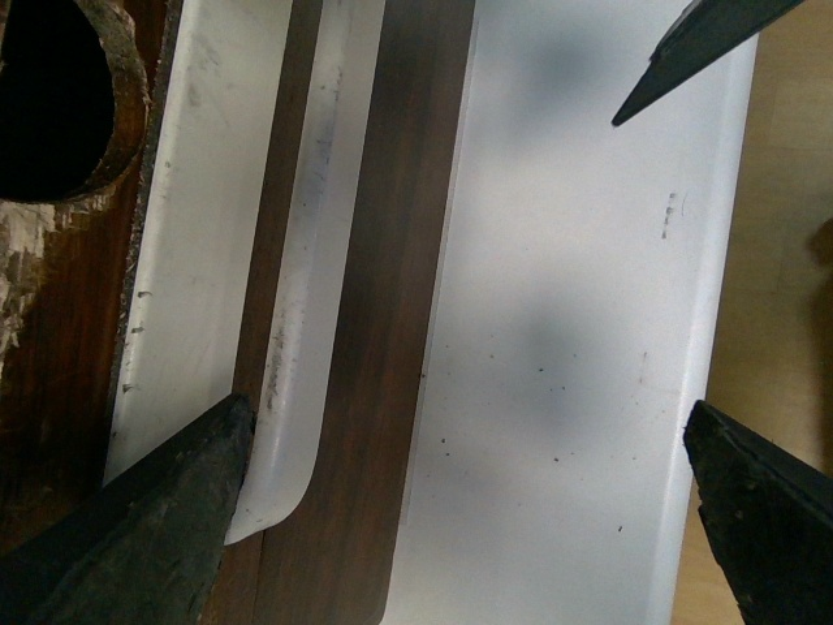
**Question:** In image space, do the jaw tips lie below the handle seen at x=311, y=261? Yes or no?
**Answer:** Yes

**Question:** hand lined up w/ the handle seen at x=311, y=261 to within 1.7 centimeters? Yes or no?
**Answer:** No

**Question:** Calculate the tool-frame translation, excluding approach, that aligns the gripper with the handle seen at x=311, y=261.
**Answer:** 3.0 centimeters left; 2.8 centimeters up

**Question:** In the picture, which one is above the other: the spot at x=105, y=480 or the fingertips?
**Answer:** The fingertips

